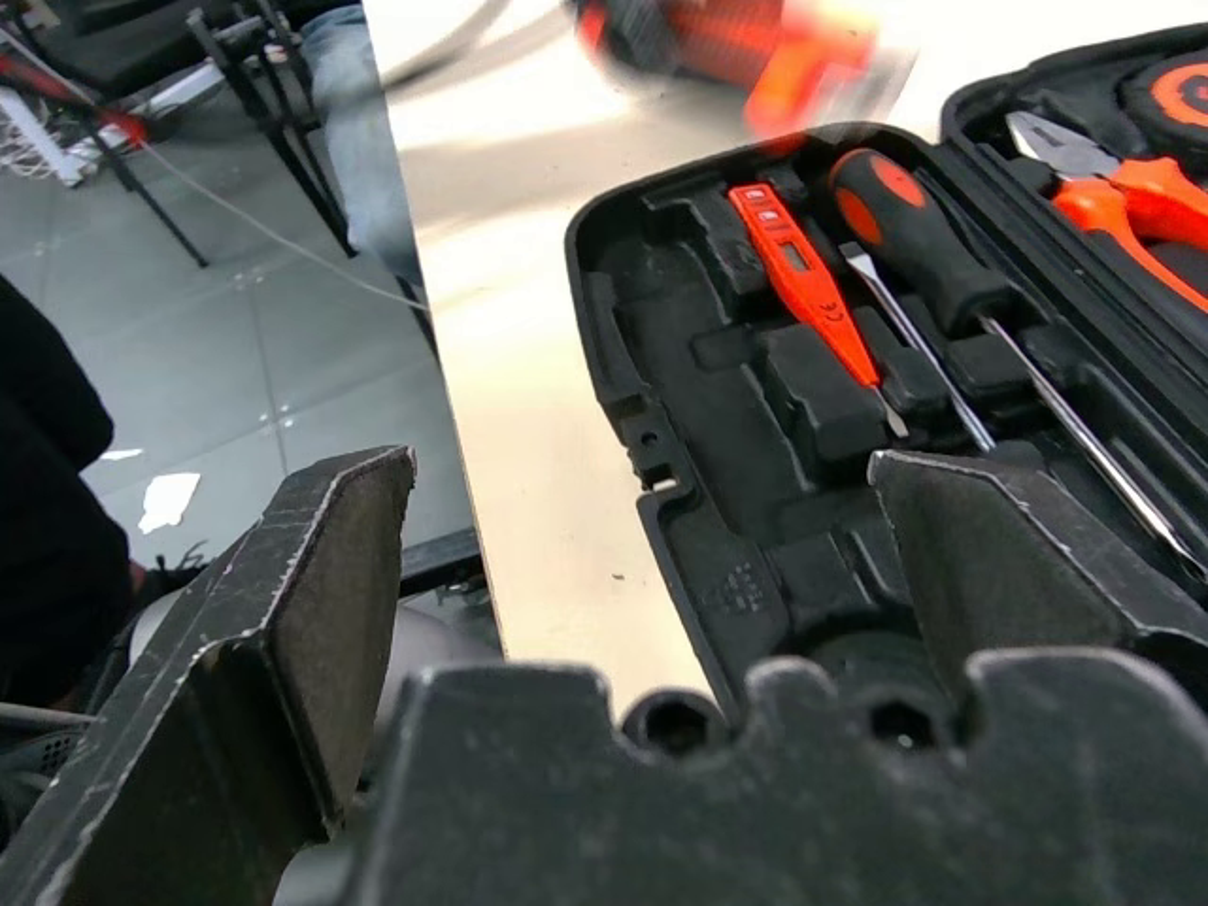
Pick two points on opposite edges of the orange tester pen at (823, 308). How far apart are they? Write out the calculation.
Actual size ~ 1.5 cm
Endpoints: (802, 320), (842, 299)
Size in the image = sqrt((842 - 802)**2 + (320 - 299)**2) = 45 px
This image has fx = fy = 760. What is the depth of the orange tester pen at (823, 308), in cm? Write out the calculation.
Depth = focal length * actual size / size in the image = 760 * 1.5 / 45 = 25.3 cm
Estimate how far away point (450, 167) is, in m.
0.376
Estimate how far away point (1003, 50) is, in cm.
35.3
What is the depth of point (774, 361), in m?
0.231
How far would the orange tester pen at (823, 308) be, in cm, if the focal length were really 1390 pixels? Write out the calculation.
Depth = focal length * actual size / size in the image = 1390 * 1.5 / 45 = 46.3 cm
